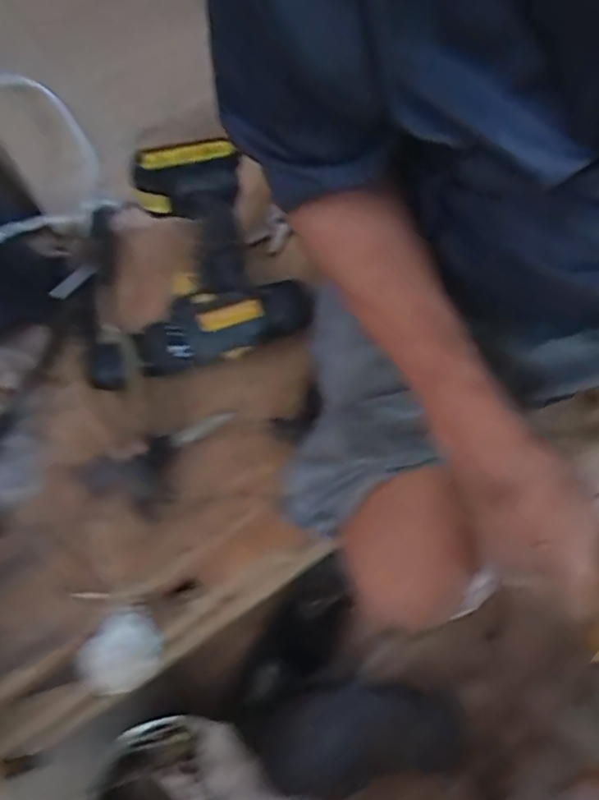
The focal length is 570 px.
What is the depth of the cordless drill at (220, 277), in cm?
53.0
